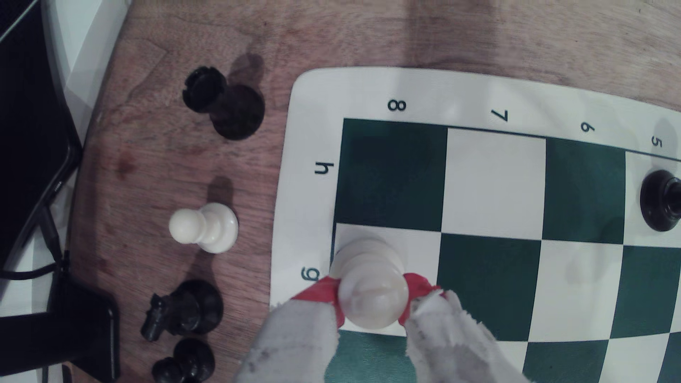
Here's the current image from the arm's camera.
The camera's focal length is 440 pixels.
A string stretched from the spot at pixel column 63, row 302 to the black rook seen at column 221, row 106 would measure 13.4 cm.
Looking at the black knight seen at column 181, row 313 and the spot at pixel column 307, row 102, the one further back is the spot at pixel column 307, row 102.
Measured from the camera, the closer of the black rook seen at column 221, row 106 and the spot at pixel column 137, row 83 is the black rook seen at column 221, row 106.
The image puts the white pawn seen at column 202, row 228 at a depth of 14.0 cm.
